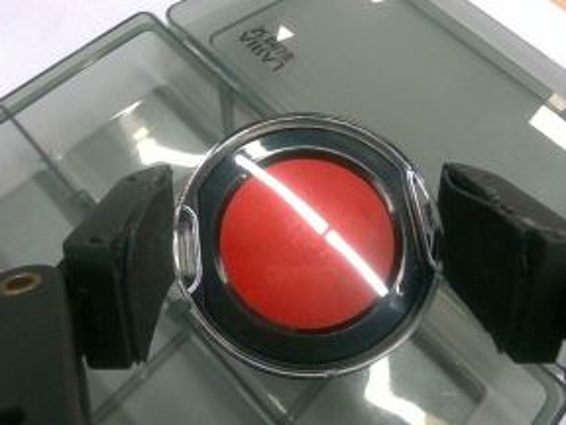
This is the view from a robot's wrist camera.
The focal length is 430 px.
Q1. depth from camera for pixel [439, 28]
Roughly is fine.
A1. 22cm.

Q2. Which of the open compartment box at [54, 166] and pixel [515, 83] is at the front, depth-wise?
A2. The open compartment box at [54, 166].

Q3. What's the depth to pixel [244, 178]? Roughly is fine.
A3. 9cm.

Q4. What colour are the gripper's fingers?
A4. Black

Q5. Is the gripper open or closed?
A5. The gripper is open, with a wide gap between its fingers.

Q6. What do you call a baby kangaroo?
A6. A joey

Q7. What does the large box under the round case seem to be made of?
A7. It seems to be made of see-through plastic.

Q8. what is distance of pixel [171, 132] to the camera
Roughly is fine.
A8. 19cm.

